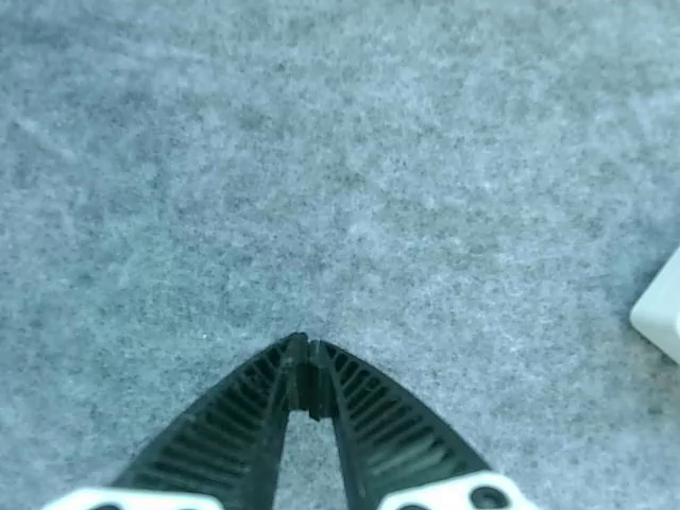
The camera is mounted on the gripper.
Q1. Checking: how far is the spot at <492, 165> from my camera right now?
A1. about 13.7 centimetres

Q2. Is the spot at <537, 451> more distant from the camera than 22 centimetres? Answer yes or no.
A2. no

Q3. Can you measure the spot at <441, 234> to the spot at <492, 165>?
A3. about 2.5 centimetres

